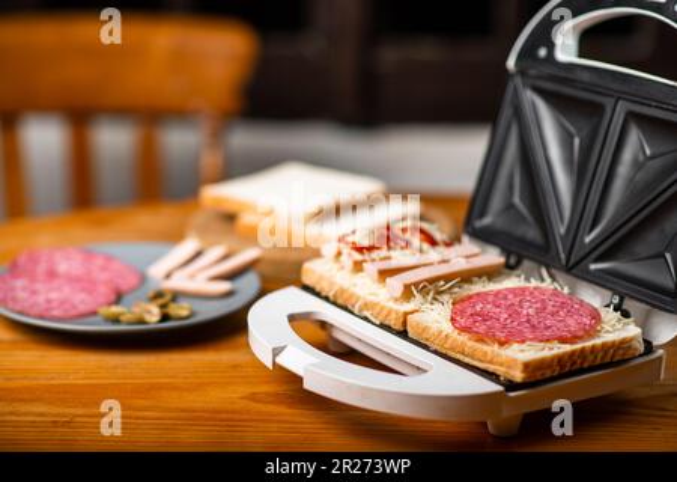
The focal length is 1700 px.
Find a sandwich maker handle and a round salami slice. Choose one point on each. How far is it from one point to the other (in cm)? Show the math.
Sandwich maker handle: at (360, 380), depth: about 94.6 cm
Round salami slice: at (525, 315), depth: about 101.0 cm
Offset across the image: about 10.4 cm
Depth offset = 101.0 - 94.6 = 6.4 cm
Total distance = sqrt(offset across the image^2 + depth offset^2) = sqrt(10.4^2 + 6.4^2) = 12.2 cm
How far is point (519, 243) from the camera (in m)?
1.16
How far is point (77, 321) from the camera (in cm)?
112.7
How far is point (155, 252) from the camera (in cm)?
129.1
